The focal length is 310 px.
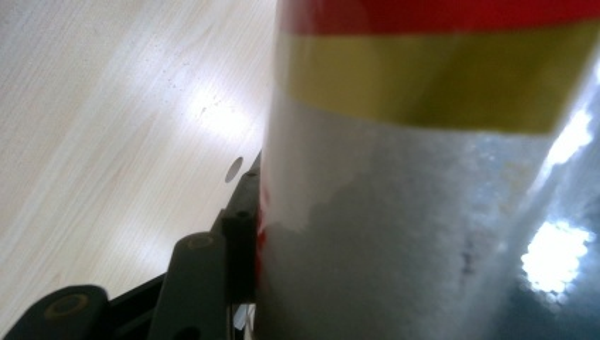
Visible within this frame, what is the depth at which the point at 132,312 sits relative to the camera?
0.068m

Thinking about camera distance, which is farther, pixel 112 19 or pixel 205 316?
pixel 112 19

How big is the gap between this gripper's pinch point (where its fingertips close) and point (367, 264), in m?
0.053

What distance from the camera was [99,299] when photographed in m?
0.061

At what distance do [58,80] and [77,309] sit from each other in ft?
0.527

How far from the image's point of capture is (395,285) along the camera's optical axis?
6.0 centimetres

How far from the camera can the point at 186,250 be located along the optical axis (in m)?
0.073

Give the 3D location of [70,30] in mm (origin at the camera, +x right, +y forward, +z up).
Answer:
(-120, 160, 73)

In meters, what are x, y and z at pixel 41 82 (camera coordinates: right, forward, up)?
(-0.135, 0.160, 0.046)

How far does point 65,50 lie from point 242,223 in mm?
156

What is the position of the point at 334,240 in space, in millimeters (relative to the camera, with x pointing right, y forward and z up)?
(7, 63, -14)

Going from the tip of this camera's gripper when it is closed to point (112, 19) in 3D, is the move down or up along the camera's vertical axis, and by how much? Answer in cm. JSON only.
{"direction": "up", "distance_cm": 9.4}

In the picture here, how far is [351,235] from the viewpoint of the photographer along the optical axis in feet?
0.202

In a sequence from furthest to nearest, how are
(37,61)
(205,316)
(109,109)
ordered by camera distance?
1. (109,109)
2. (37,61)
3. (205,316)

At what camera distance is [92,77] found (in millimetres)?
184

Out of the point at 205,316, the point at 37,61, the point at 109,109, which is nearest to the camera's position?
the point at 205,316

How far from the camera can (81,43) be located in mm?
168

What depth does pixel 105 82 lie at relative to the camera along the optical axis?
0.633 feet

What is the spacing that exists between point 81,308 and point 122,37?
7.16 inches

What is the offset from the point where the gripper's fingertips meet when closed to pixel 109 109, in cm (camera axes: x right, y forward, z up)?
(-13.6, 9.2, 4.7)

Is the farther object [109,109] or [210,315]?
[109,109]

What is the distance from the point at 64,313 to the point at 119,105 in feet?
0.610

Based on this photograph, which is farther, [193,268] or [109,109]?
[109,109]

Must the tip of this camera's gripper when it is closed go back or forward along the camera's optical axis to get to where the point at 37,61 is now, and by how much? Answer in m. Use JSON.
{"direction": "forward", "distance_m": 0.041}

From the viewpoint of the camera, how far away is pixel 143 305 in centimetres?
7.0
